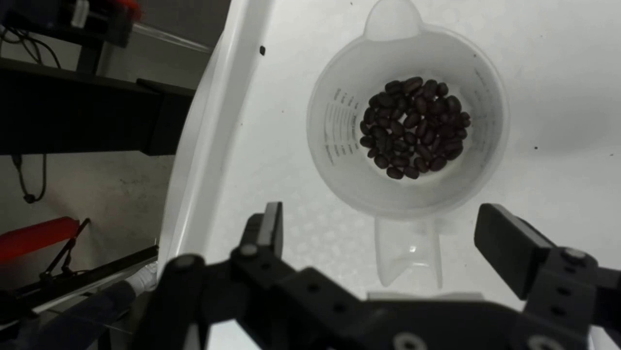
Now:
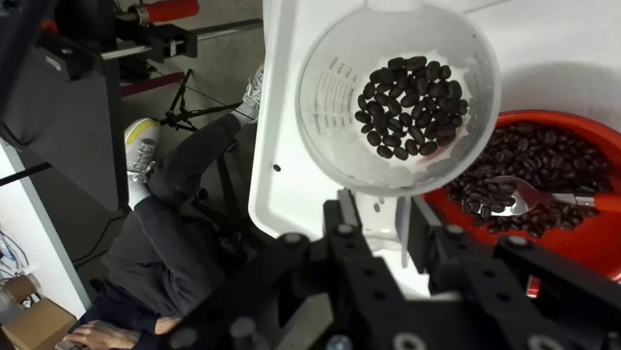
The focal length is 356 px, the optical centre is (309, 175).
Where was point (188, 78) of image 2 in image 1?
[83, 230]
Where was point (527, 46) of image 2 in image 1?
out of view
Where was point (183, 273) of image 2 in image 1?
out of view
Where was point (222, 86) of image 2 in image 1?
[123, 241]
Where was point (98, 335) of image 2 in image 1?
out of view
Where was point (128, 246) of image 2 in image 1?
out of view
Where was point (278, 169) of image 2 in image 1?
out of view
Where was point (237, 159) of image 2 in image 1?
[126, 328]
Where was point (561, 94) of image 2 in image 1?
out of view
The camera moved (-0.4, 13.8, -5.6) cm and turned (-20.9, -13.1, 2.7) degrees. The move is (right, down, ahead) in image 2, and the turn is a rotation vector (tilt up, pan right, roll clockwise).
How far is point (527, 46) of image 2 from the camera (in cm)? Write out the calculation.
Same point in image 1: out of view, so can't triangulate
Depth ≈ 28.8 cm
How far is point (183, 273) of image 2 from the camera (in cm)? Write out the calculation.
Same point in image 1: out of view, so can't triangulate
Depth ≈ 97.5 cm
